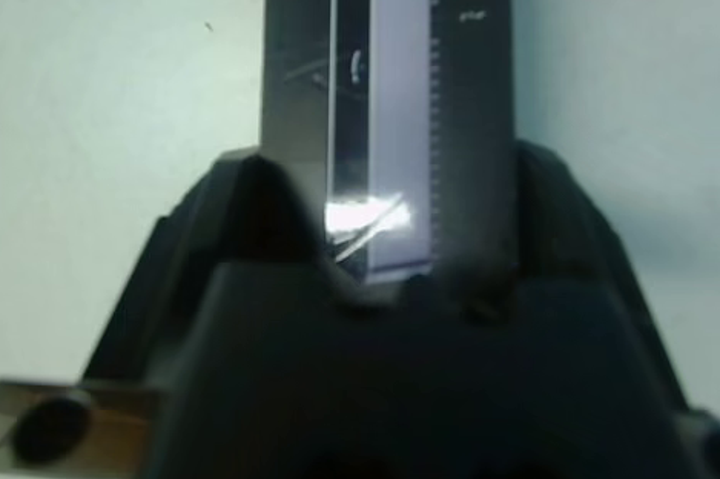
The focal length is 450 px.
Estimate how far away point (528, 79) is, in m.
0.14
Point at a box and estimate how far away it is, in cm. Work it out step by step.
Position in the image: (387, 65)
Endpoints: (265, 61), (510, 57)
Span in pixels = √((510 - 265)² + (61 - 57)²) = 245 px
True span ≈ 5.5 cm
Depth = focal length × true span / span in pixels = 450 × 5.5 / 245 = 10.1 cm
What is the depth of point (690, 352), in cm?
13.5
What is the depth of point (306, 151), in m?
0.10
